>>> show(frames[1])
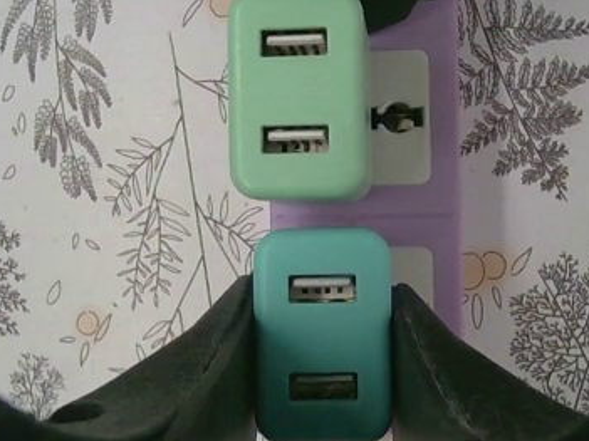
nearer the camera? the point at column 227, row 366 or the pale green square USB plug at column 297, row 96 the point at column 227, row 366
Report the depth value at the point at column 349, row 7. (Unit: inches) approximately 4.8 inches
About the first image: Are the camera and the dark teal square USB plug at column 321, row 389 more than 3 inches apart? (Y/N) Y
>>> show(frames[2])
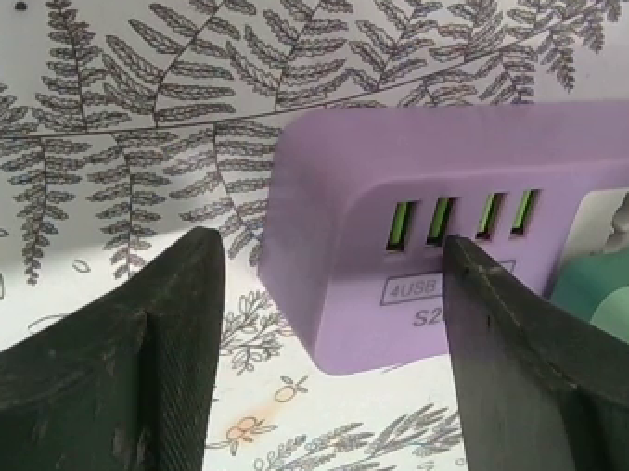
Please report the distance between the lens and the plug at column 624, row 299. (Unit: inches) approximately 6.3 inches
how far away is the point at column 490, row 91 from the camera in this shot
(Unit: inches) approximately 6.9 inches
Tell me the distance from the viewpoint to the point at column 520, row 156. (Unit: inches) approximately 6.0 inches
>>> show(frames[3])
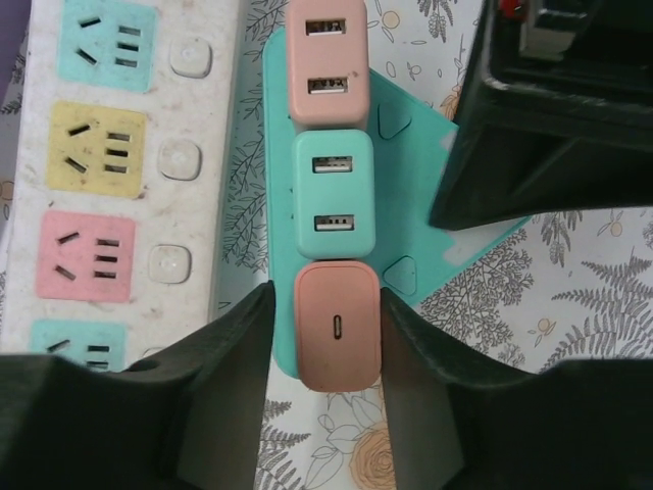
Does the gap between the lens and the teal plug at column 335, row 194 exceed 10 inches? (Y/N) N
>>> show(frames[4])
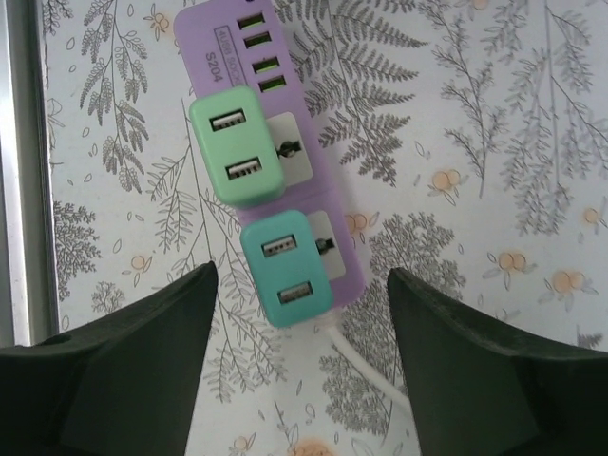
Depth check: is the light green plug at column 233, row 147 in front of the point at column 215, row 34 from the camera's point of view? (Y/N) Y
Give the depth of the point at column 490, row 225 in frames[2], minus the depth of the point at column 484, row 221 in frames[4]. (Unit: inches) -2.5 inches
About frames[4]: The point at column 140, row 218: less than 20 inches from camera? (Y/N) Y
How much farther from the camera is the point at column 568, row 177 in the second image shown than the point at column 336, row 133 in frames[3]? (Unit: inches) 1.1 inches
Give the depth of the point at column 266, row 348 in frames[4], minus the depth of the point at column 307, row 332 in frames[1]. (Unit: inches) 3.5 inches
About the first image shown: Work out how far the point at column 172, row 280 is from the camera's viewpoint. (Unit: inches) approximately 8.1 inches
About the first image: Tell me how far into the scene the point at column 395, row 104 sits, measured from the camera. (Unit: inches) approximately 6.4 inches
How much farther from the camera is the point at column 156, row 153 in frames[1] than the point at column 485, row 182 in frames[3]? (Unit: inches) 2.8 inches
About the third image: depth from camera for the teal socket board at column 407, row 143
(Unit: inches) approximately 6.5 inches
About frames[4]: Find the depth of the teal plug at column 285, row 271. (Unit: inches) approximately 5.6 inches
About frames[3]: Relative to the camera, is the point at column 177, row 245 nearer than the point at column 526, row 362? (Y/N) Y
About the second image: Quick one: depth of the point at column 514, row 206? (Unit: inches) approximately 6.0 inches
